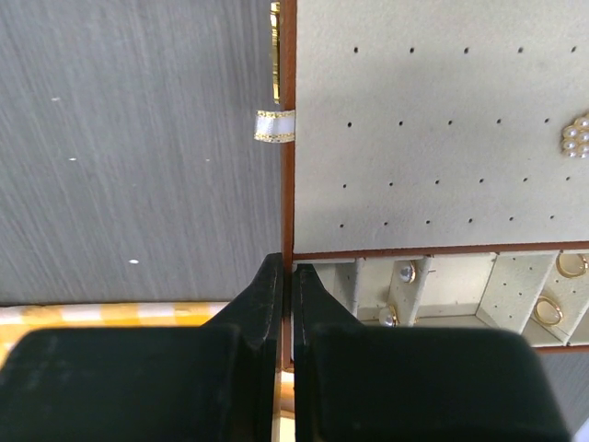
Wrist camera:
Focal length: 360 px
The estimated depth of the spot at (259,85) from the camera is 0.202 m.
The estimated depth of the spot at (521,52) from the camera is 0.092 m.
The estimated depth of the spot at (87,196) from the camera is 0.225 m.
The estimated depth of the spot at (320,261) from the camera is 0.122 m.
The estimated depth of the spot at (394,125) from the camera is 0.099 m.
The estimated depth of the spot at (351,93) from the camera is 0.093 m.
